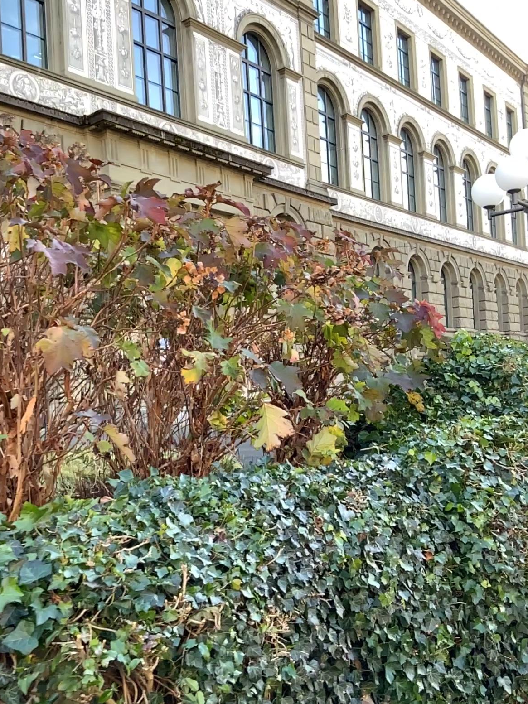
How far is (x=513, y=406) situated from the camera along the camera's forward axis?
4.23 meters

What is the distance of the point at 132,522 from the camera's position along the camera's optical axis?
2.11 m

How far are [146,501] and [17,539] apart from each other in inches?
17.1

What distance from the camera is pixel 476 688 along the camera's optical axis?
3072 millimetres

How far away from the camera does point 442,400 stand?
14.1 feet

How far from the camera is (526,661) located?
3.54 metres

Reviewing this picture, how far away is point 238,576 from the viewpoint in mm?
2123

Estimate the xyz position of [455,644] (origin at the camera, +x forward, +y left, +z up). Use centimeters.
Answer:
(300, -81, -124)

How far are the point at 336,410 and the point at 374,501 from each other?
61 cm

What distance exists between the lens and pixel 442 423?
12.6 feet

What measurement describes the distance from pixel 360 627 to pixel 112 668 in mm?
1118

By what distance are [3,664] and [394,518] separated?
5.58 feet

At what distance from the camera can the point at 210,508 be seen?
238 centimetres

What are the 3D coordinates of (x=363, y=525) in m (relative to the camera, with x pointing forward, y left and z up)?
(2.76, -0.38, -0.67)

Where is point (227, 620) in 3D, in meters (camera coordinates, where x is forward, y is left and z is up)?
(1.99, 0.10, -0.75)

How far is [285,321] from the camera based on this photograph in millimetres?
3240
